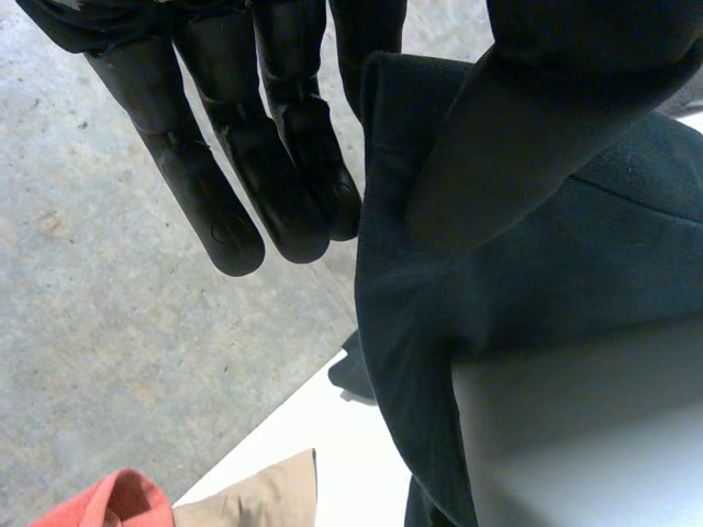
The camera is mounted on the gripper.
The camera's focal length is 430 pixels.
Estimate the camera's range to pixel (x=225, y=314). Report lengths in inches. About 25.4in.
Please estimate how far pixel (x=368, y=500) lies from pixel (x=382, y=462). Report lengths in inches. About 1.4in.
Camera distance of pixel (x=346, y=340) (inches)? About 27.6in.
